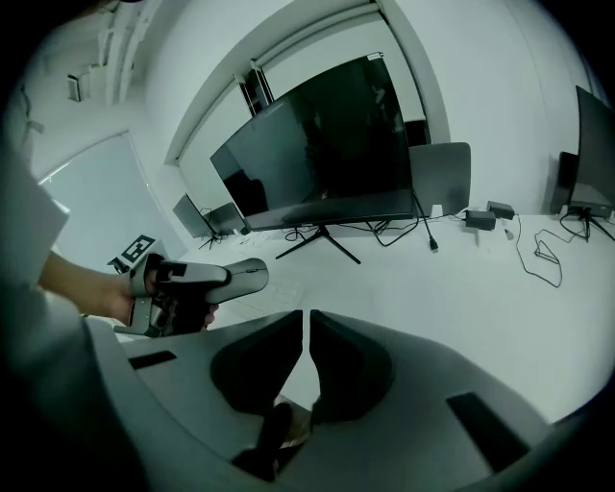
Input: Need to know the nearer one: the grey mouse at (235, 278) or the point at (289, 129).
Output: grey mouse at (235, 278)
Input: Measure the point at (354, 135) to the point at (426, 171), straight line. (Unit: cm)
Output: 27.2
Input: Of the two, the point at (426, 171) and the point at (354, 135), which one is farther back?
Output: point at (426, 171)
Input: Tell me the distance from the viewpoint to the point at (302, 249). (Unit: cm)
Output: 54.2
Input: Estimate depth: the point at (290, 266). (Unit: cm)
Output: 48.1
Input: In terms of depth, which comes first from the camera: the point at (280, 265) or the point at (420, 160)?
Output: point at (420, 160)
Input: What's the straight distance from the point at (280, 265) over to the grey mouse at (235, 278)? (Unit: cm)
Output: 32.5
